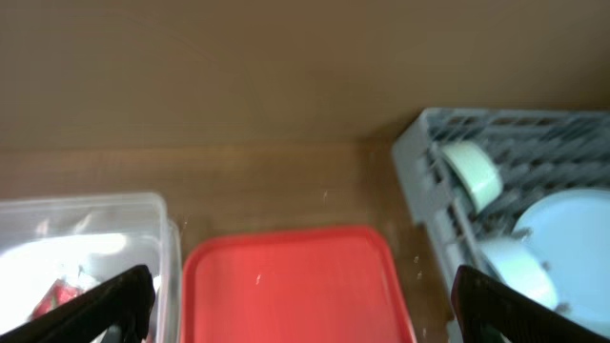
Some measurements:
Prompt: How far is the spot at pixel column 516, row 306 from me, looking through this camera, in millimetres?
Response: 68 millimetres

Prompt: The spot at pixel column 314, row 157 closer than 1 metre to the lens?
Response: yes

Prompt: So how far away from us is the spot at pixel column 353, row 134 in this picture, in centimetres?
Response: 56.3 centimetres

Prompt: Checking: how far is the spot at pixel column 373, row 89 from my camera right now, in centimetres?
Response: 45.9 centimetres

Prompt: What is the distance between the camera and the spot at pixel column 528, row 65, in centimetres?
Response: 47.0 centimetres

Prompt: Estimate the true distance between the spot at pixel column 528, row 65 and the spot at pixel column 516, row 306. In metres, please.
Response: 0.536 metres

